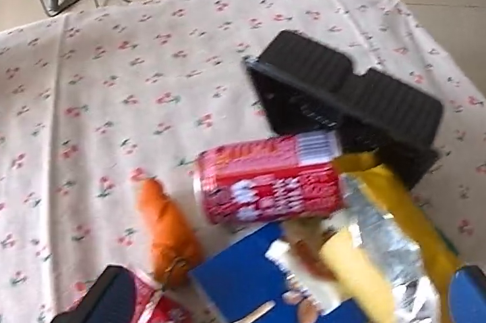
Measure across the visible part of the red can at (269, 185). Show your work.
Physical size ≈ 4.8 cm
Edges: (264, 139), (273, 221)
Size in the image = √((273 − 264)² + (221 − 139)²) = 82 px
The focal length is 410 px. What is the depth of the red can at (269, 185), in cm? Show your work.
Distance = focal length × physical size ÷ size in the image = 410 × 4.8 ÷ 82 = 24.0 cm
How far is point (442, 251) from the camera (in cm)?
18.5
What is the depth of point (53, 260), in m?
0.226
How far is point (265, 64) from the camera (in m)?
0.206
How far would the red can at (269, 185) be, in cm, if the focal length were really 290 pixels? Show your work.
Distance = focal length × physical size ÷ size in the image = 290 × 4.8 ÷ 82 = 17.0 cm
